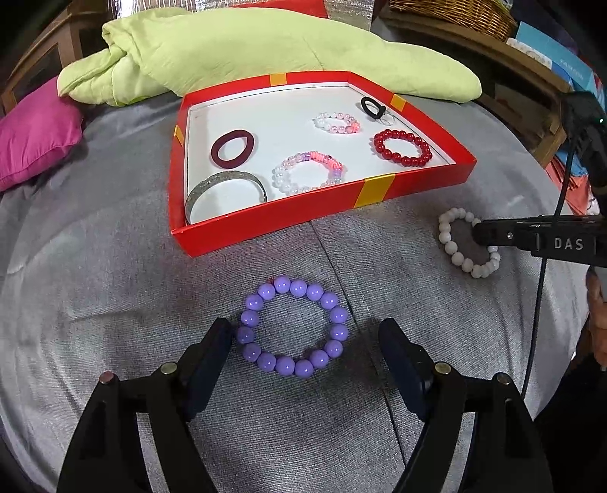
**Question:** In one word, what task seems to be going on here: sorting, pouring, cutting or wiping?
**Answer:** Sorting

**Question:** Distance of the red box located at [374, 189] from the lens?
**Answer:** 15.0 centimeters

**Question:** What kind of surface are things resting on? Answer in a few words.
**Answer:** A grey fabric-covered surface

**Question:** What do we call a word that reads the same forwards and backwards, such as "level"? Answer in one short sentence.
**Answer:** It is called a palindrome.

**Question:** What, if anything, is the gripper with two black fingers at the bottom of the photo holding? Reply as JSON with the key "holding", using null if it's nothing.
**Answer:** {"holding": null}

